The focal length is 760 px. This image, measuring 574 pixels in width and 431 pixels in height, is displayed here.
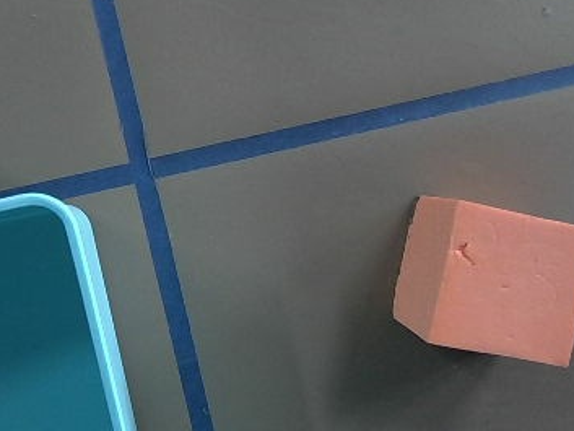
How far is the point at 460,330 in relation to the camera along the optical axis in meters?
0.314

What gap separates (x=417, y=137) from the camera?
36.7 cm

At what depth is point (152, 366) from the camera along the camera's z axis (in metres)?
0.357

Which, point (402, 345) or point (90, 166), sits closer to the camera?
point (90, 166)

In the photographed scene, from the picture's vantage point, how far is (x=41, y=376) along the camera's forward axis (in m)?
0.347

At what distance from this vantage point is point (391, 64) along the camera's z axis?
36.3 centimetres

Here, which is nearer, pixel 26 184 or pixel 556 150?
pixel 26 184

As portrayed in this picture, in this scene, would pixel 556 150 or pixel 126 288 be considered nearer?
pixel 126 288

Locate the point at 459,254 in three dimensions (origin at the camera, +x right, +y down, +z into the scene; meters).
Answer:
(0.071, 0.016, 0.314)

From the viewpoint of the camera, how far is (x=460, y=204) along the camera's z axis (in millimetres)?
314

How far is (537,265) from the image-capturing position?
1.043 feet

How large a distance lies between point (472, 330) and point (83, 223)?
0.544ft

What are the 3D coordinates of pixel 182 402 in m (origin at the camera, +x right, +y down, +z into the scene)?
(-0.050, 0.090, 0.361)

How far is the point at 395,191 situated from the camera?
1.206ft

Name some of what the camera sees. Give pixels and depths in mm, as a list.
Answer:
- orange cube [496, 280]: 316 mm

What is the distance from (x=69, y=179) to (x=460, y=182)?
187 mm

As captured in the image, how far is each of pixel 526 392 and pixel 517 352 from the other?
3.09 inches

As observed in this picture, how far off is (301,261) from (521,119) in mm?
128
